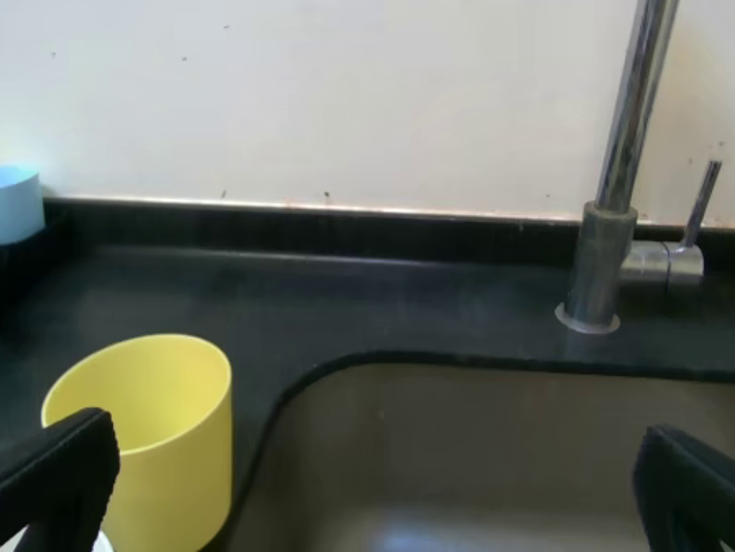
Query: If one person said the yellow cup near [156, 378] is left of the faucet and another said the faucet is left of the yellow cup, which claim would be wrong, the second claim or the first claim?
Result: The second claim.
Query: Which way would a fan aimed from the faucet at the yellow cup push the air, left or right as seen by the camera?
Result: Left.
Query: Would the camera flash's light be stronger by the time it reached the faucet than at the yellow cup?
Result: No.
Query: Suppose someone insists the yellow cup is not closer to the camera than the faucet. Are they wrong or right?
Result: Wrong.
